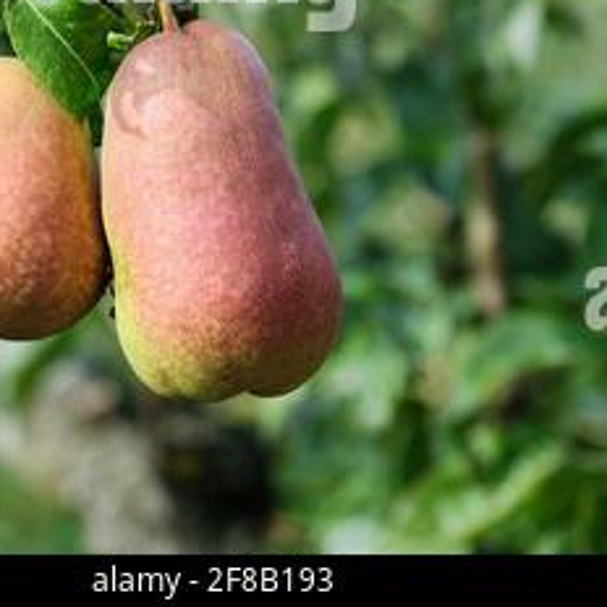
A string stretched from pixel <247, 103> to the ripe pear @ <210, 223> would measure 48 millimetres.
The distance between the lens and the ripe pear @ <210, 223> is 945 millimetres.
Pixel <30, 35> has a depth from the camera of 987 millimetres.
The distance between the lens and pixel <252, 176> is 960 millimetres.
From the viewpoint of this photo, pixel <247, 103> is 978 millimetres away.
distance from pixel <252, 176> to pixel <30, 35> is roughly 83 millimetres
